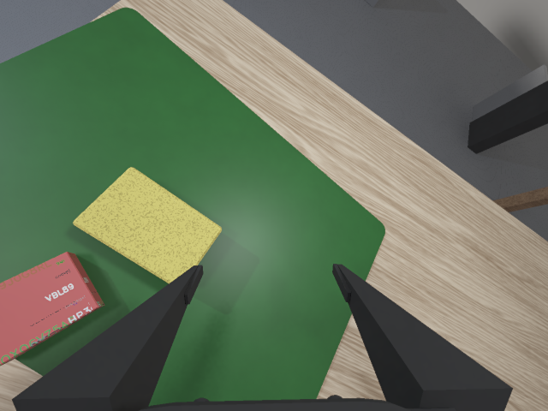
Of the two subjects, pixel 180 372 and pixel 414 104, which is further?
pixel 414 104

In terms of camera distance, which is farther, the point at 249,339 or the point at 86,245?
the point at 249,339

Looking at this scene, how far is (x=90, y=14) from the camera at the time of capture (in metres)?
1.319

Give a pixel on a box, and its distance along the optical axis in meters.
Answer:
(44,304), 0.208 meters

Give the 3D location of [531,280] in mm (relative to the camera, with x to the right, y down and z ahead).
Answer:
(541, 158, 515)

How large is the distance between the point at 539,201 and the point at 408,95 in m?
1.298

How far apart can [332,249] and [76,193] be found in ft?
1.044

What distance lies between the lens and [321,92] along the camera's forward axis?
17.41 inches

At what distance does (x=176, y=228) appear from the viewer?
25.0cm

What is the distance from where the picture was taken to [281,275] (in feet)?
1.034

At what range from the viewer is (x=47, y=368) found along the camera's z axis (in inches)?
8.42

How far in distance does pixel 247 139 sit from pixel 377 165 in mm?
242

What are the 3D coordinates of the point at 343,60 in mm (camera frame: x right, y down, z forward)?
(573, -1192, 2008)

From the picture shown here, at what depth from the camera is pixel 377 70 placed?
2.139 meters

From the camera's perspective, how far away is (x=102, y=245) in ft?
0.833

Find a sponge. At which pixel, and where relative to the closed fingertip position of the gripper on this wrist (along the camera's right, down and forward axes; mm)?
(149,226), offset (-119, -20, 84)

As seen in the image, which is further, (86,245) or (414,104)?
(414,104)

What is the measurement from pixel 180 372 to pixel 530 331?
0.629 meters

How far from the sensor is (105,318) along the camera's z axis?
23.8 centimetres
